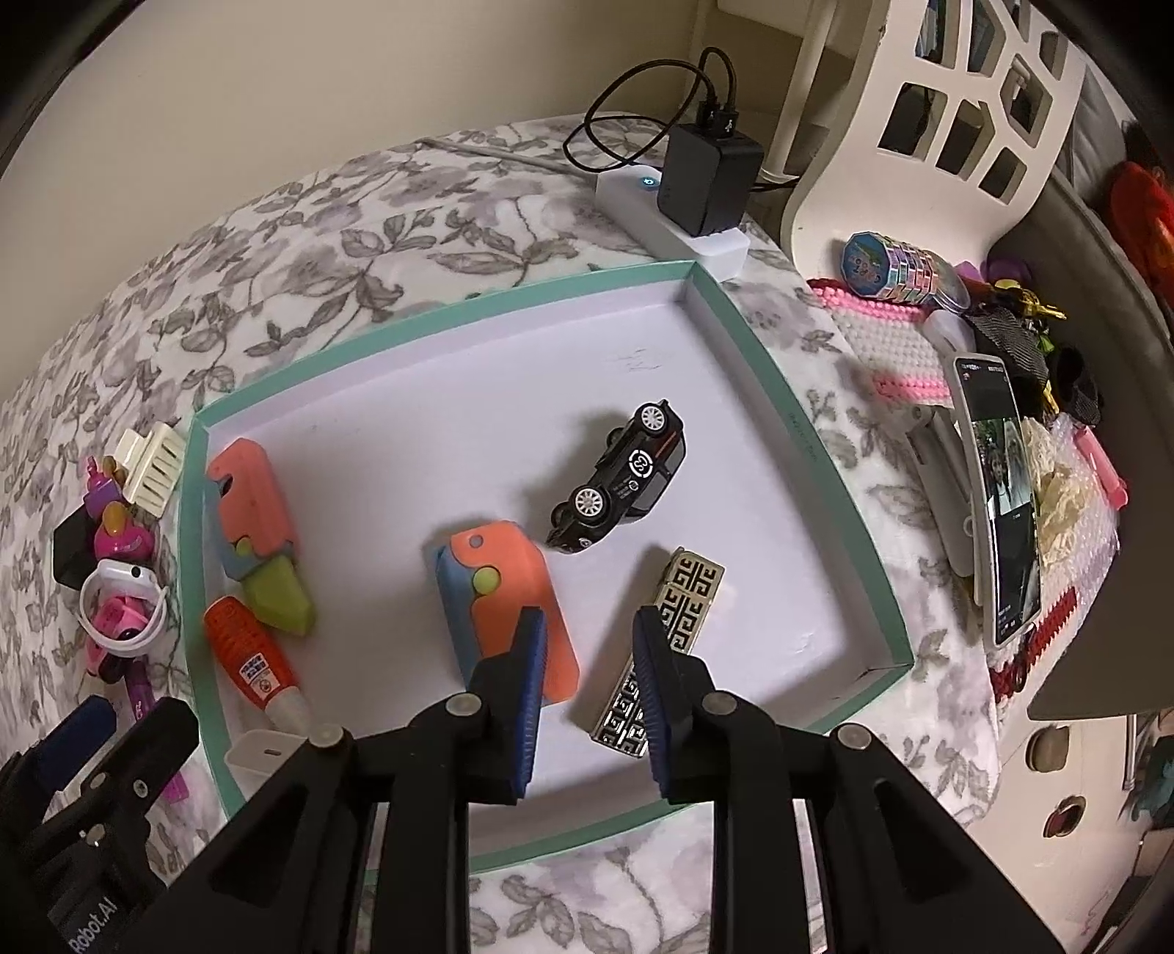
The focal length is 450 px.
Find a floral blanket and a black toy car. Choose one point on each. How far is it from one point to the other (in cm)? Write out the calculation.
Floral blanket: at (309, 243), depth ≈ 25.9 cm
Black toy car: at (624, 478), depth ≈ 16.2 cm
Offset in the image plane ≈ 30.1 cm
Depth offset = 25.9 - 16.2 = 9.7 cm
Distance = √(offset in the image plane² + depth offset²) = √(30.1² + 9.7²) = 31.6 cm
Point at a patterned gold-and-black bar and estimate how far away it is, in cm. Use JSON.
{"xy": [691, 590], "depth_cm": 16.2}
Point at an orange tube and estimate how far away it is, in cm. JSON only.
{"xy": [250, 661], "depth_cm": 13.8}
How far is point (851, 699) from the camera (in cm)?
15.2
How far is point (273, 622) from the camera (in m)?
0.154
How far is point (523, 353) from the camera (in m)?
0.219
